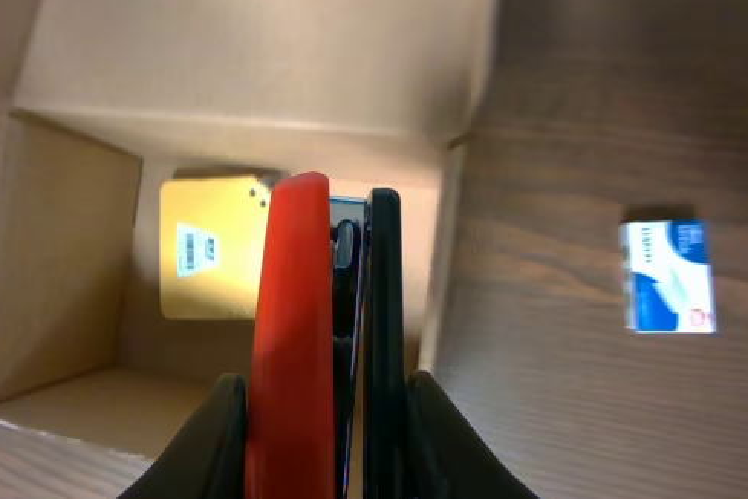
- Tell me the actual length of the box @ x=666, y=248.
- 5.2 cm.
